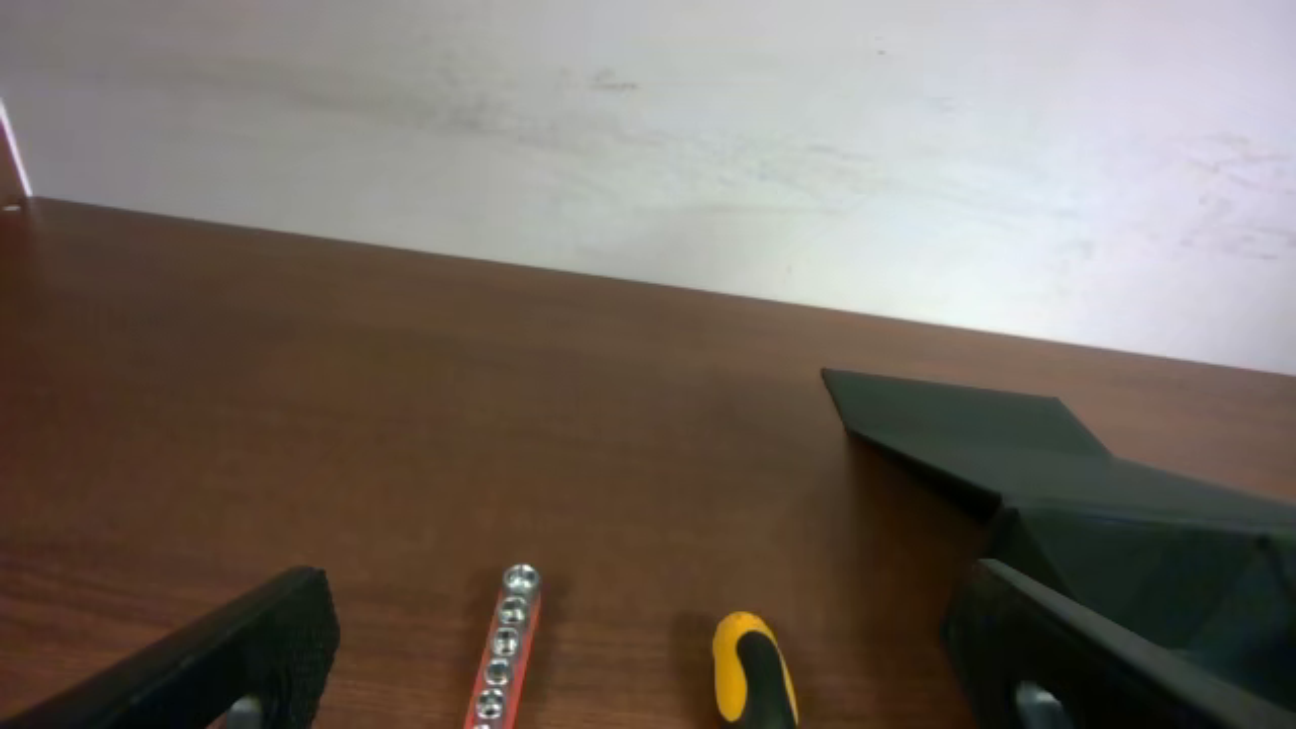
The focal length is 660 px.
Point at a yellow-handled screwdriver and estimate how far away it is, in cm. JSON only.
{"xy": [754, 679], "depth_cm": 24.3}
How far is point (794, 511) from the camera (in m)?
0.38
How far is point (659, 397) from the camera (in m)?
0.46
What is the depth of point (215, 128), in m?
0.56
